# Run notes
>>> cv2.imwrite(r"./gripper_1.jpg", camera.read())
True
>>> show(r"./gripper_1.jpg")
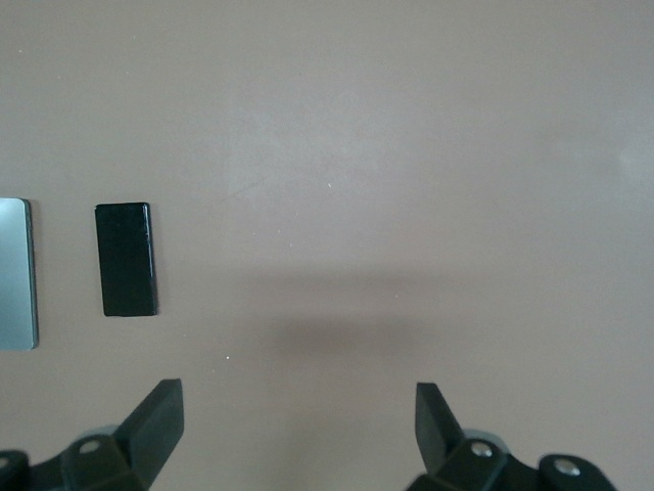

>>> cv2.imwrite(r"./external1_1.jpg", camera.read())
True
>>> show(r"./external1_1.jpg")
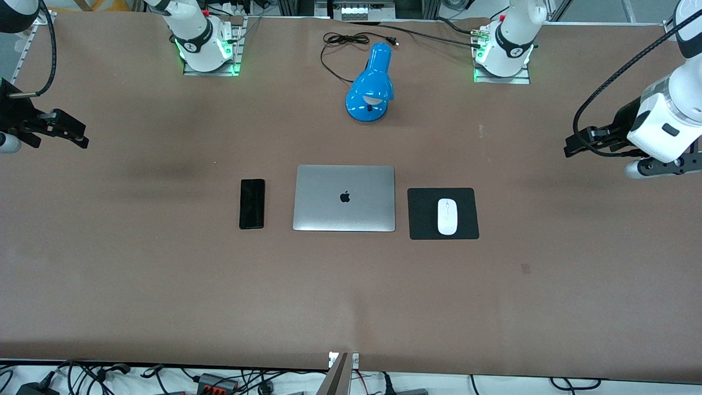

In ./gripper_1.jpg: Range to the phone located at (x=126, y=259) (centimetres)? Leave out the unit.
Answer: 54.1
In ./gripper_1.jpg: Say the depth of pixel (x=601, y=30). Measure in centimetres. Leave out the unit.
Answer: 52.7
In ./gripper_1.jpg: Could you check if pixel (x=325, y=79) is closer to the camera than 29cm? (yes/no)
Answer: no
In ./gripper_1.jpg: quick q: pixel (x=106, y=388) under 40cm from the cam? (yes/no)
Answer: no
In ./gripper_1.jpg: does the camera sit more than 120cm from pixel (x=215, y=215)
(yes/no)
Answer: no
